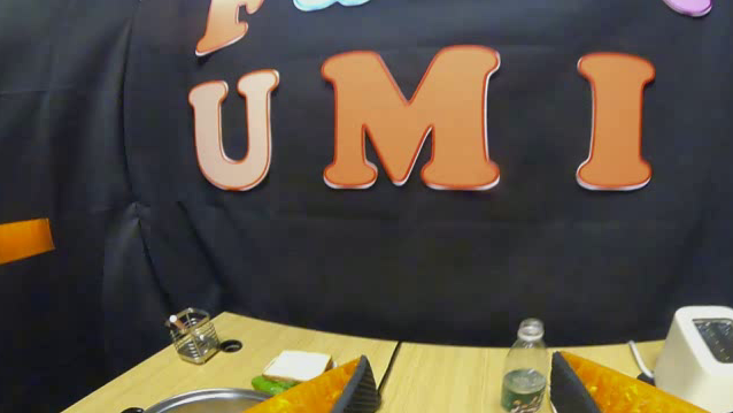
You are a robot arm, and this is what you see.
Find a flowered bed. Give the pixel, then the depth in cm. flowered bed not found
